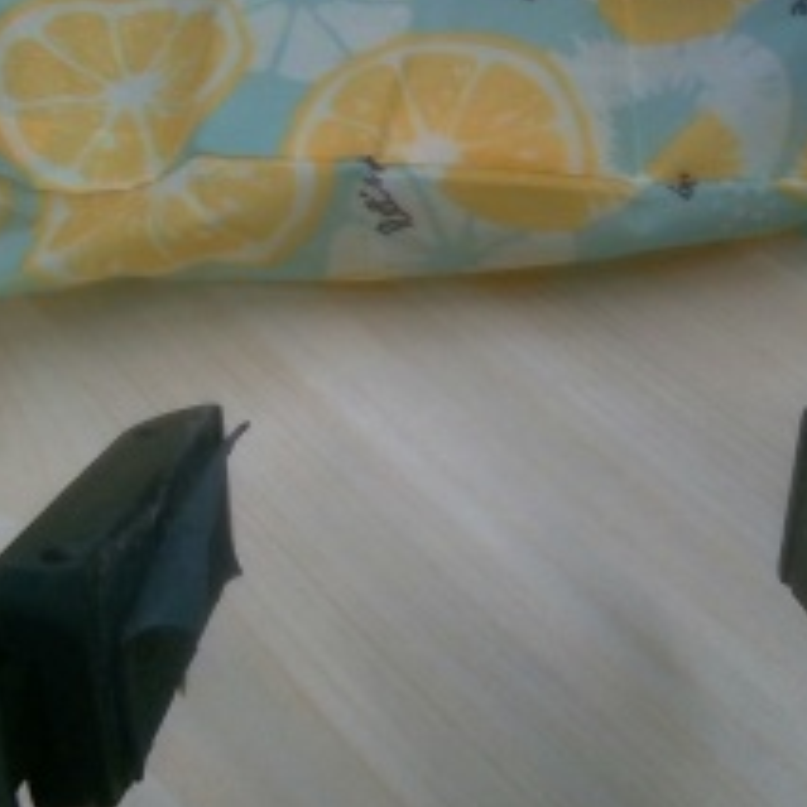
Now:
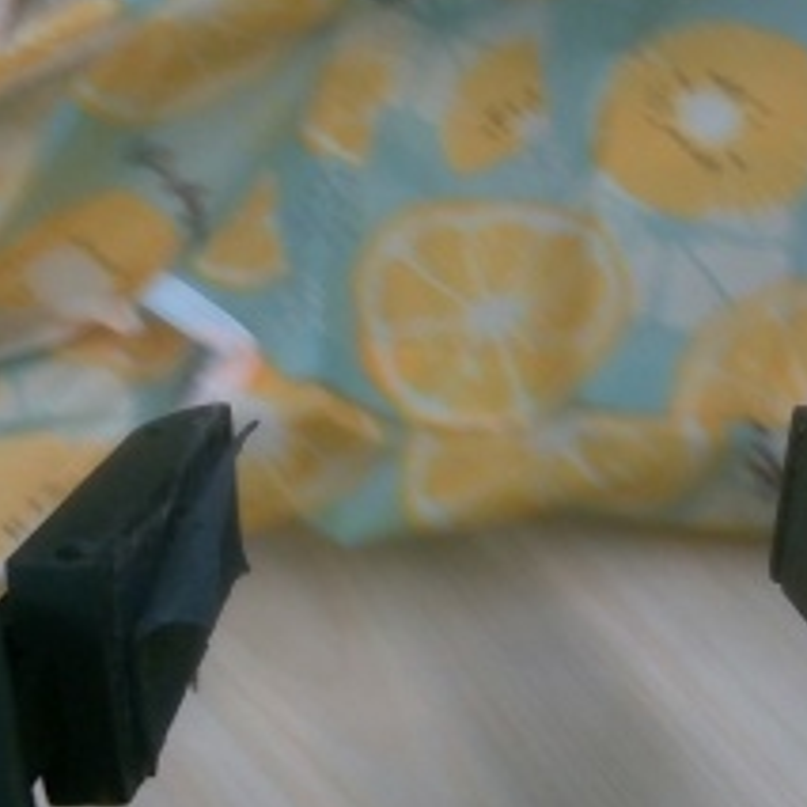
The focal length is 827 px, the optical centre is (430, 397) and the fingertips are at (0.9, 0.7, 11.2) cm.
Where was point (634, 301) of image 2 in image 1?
[253, 57]
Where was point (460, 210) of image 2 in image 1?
out of view
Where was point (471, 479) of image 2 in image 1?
[93, 230]
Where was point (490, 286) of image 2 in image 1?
[132, 66]
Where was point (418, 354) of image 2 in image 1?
[50, 126]
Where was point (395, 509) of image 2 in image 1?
[20, 267]
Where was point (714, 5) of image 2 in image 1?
out of view
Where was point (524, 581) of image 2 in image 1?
[151, 320]
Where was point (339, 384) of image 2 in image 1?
out of view
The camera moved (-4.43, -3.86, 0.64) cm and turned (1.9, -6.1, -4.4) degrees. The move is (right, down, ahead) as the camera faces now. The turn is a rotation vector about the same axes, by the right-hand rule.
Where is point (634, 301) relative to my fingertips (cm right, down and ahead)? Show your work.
In image 1: (253, 57)
Lens distortion: small
With the camera's turn undone = (253, 57) rotated by (-1.9, 6.1, 4.4) degrees = (370, 85)
Parallax in x = 370 - 634 = -264 px
Pixels from centre = 370 - 430 = -60 px
Depth = (focal length × move right - pixels from centre × move ahead) / parallax = (827 × (-4.43) - (-60) × 0.64) / (-264) = (-3663.61 - (-38.4)) / (-264) = -3625.21 / (-264) = 13.7 cm
Right of the camera = (x - centre x) × depth / focal length = (634 - 430) × 13.7 / 827 = 3.4 cm
Down from the camera = (y - centre y) × depth / focal length = (301 - 397) × 13.7 / 827 = -1.6 cm
From the fingertips = (right, down, depth) - fingertips = (3.4, -1.6, 13.7) - (0.9, 0.7, 11.2) = (2.5, -2.3, 2.5) cm
Between the fingers? no
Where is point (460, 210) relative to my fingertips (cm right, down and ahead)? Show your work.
In image 1: out of view, so can't triangulate
Depth ≈ 14.9 cm
Right of the camera = (x - centre x) × depth / focal length = (460 - 430) × 14.9 / 827 = 0.5 cm
Down from the camera = (y - centre y) × depth / focal length = (210 - 397) × 14.9 / 827 = -3.4 cm
From the fingertips = (right, down, depth) - fingertips = (0.5, -3.4, 14.9) - (0.9, 0.7, 11.2) = (-0.4, -4.1, 3.7) cm
Between the fingers? no
